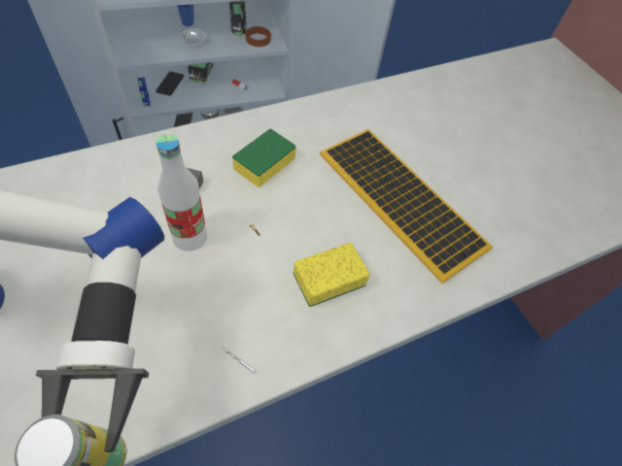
<question>Check which of the keyboard at (x=406, y=205) and the bottle at (x=180, y=197) is farther from the camera.</question>
<answer>the keyboard</answer>
<question>Of the spot at pixel (x=193, y=225) and the sponge at (x=263, y=157), which one is farther from the camera?</question>
<answer>the sponge at (x=263, y=157)</answer>
<question>Tell me how far into the scene the spot at pixel (x=605, y=452) sits, measured from the camera. I need it in meters.</question>
<answer>1.489 m</answer>
<question>i need the depth for the spot at pixel (x=456, y=298)
I need it in meters.</question>
<answer>0.786 m</answer>
<question>How far is the spot at pixel (x=318, y=449) from me, looking through this camera (meters)?</question>
<answer>1.422 m</answer>
